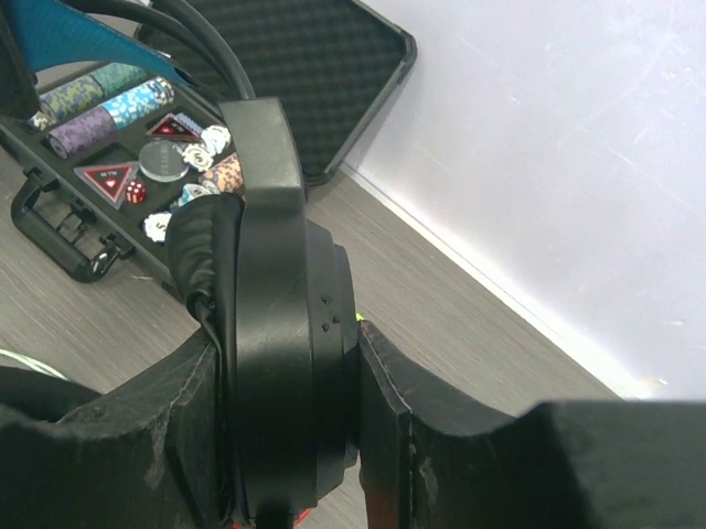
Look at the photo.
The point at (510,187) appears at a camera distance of 62 cm.
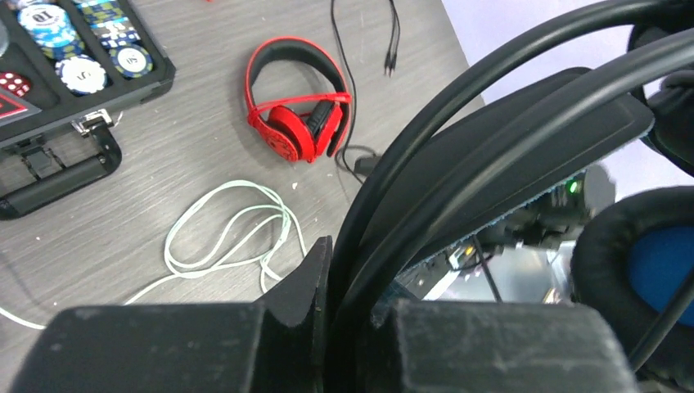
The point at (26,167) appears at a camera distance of 37 cm.
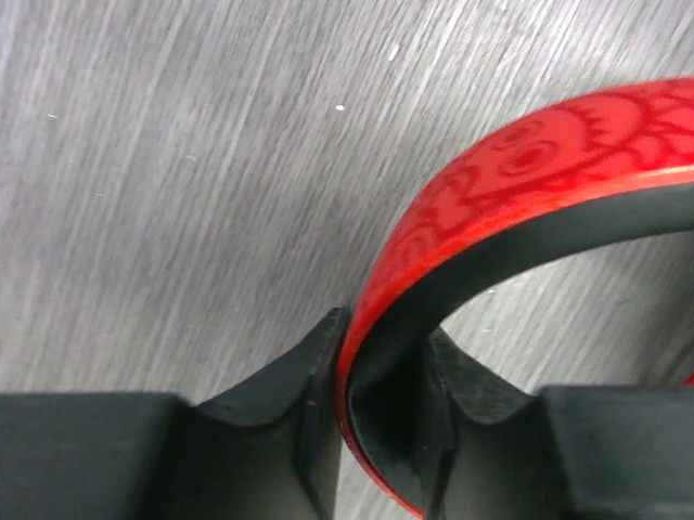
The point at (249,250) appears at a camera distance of 15 cm.
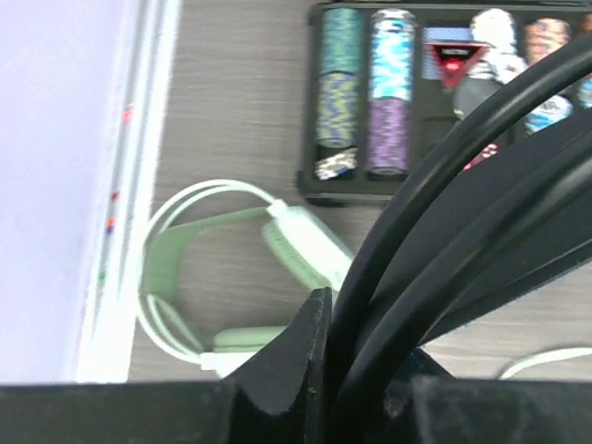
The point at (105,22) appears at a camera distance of 63 cm.
